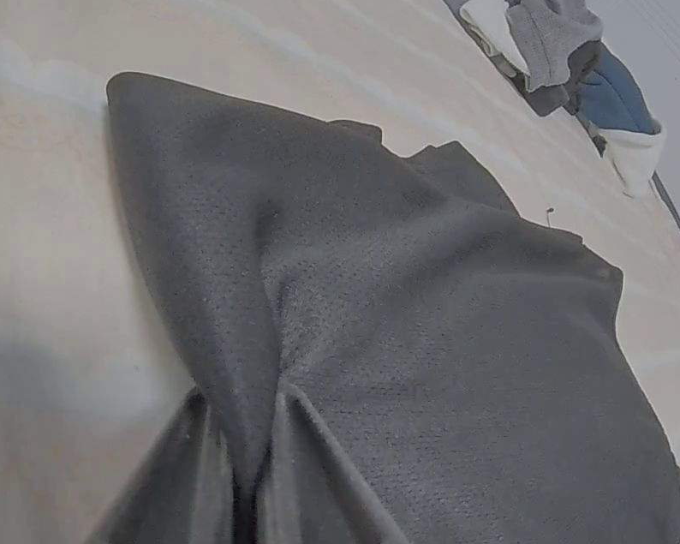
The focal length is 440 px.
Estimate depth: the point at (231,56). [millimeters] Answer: About 149 mm.
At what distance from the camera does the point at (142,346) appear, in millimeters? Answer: Its depth is about 93 mm.
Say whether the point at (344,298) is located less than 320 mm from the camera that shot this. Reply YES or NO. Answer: YES
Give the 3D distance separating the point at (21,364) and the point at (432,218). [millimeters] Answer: About 141 mm.
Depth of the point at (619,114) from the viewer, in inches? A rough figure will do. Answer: Its depth is about 24 in.
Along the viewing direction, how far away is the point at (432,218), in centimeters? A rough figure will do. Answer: Approximately 17 cm.
